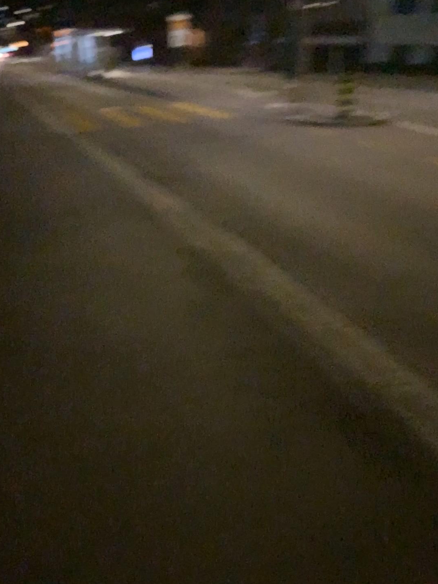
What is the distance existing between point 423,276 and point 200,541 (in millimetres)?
3383

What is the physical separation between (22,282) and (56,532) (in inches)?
100

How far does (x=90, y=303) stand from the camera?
162 inches

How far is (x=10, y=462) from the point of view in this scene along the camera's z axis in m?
2.50

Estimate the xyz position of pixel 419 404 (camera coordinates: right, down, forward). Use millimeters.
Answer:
(952, 532, 3137)

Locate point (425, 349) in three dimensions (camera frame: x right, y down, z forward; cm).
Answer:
(121, 33, 385)

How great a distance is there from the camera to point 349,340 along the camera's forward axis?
12.6 feet

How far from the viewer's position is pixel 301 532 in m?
2.20

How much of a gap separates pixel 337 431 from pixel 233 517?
0.72 m

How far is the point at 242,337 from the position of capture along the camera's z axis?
3.76 metres

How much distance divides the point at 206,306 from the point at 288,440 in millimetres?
1602

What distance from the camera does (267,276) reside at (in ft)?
15.9

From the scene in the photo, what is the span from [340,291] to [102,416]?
231 cm

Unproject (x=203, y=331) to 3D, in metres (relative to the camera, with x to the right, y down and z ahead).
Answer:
(-0.09, 0.23, 3.82)

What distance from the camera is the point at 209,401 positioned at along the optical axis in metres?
3.02

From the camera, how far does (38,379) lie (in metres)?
3.14

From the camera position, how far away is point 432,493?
2.45 m
